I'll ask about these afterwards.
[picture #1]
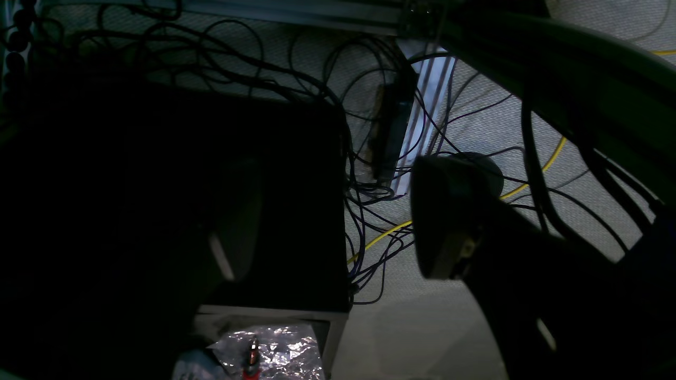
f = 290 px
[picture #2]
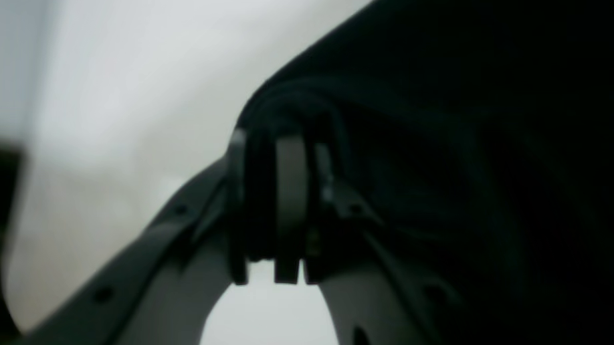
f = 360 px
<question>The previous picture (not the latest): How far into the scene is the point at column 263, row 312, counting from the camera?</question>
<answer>About 252 millimetres.</answer>
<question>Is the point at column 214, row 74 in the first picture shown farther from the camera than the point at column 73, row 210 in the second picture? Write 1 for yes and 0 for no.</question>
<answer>1</answer>
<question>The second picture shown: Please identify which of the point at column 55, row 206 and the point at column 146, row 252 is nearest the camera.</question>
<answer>The point at column 146, row 252.</answer>
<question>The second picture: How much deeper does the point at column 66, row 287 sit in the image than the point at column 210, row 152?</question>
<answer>About 44 millimetres.</answer>
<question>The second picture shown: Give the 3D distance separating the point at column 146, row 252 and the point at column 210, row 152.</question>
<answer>About 180 millimetres.</answer>
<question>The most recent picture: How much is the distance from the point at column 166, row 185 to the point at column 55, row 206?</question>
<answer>About 131 millimetres.</answer>
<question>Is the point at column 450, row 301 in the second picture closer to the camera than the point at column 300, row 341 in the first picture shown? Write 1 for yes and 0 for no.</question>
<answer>1</answer>
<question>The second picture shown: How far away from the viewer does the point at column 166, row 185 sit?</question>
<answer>About 253 millimetres.</answer>
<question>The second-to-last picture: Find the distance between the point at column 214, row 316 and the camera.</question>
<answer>About 255 millimetres.</answer>
